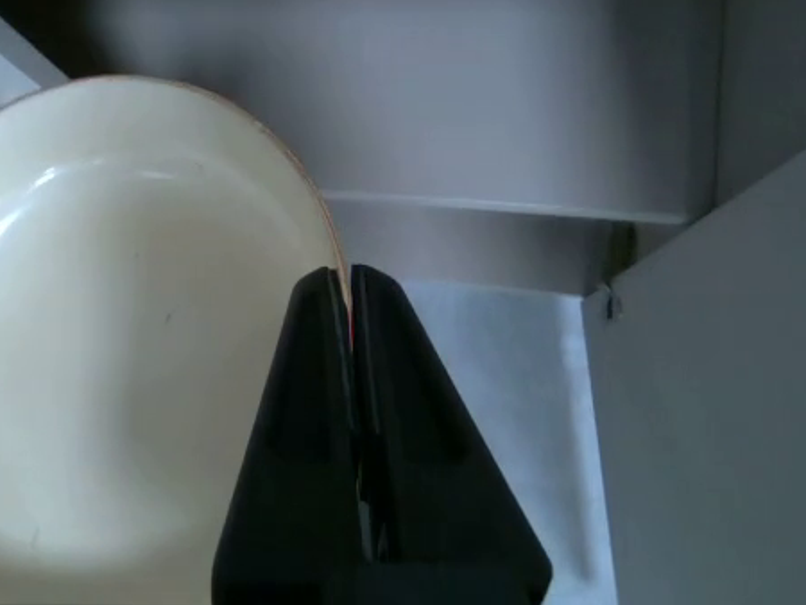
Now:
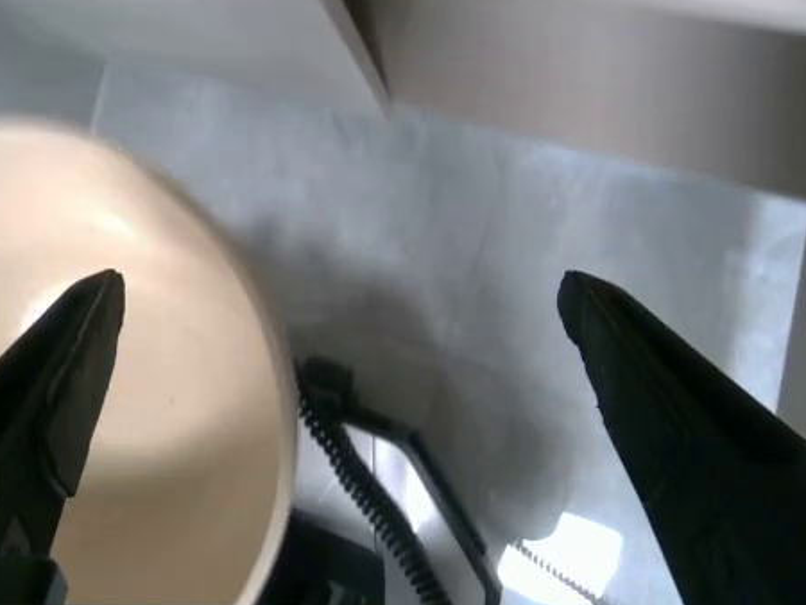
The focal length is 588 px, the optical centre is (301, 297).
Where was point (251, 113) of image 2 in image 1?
hidden
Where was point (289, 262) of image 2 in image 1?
hidden
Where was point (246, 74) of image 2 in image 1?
hidden
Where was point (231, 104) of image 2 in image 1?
hidden
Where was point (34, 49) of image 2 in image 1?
out of view
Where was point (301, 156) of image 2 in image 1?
hidden
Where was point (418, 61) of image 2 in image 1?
hidden
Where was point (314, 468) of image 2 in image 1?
hidden
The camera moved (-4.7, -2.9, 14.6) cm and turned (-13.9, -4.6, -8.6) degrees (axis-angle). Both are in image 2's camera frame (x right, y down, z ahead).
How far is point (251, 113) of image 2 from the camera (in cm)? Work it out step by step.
Same point in image 1: hidden, so can't triangulate
Depth: about 74.7 cm
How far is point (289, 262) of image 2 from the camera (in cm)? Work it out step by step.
Same point in image 1: hidden, so can't triangulate
Depth: about 74.8 cm
